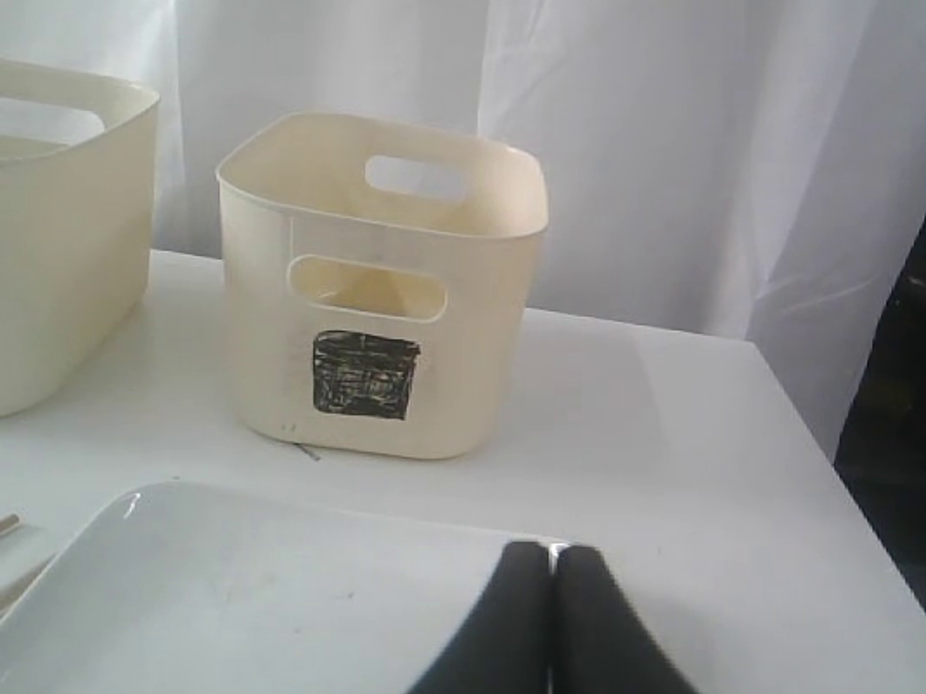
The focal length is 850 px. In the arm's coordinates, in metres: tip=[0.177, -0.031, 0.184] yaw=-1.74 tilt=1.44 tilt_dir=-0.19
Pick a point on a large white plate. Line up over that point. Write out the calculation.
Large white plate: at (210, 651)
Going straight down, the gripper lands: below the image
Gap right in the image ≈ -0.115 m
Gap up in the image ≈ 0.181 m
Image right, in the arm's axes = (cos(yaw), sin(yaw)) = (cos(-1.74), sin(-1.74)) = (-0.168, -0.986)
Image up, in the arm's axes = (-sin(yaw), cos(yaw)) = (0.986, -0.168)
Move = gap right × image right + gap up × image up = -0.115 × (-0.168, -0.986) + 0.181 × (0.986, -0.168) = (0.198, 0.083) m
Target = tip + move = (0.177, -0.031) + (0.198, 0.083) = (0.375, 0.052) m
Length of the move = √(0.198² + 0.083²) = 0.215 m
Lined up to begin with (within 0.02 m)? 0.215 ≥ 0.02, so no
